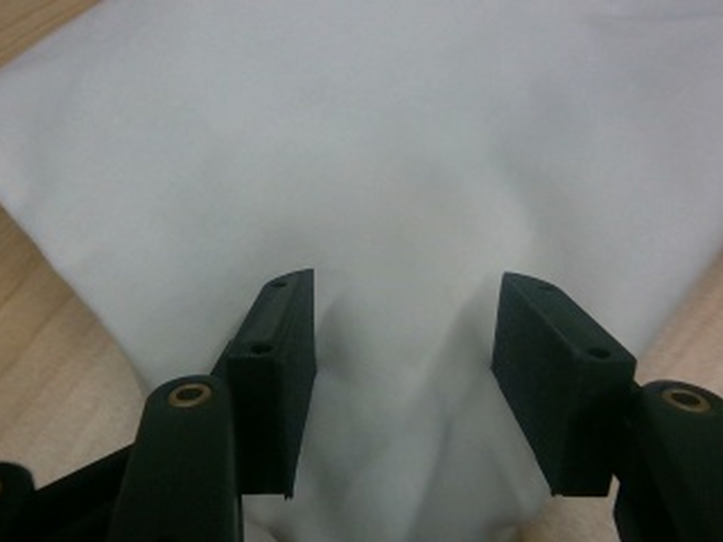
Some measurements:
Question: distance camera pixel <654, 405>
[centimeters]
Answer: The depth is 6.3 centimeters.

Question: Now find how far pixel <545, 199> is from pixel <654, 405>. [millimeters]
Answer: Roughly 65 millimeters in a straight line.

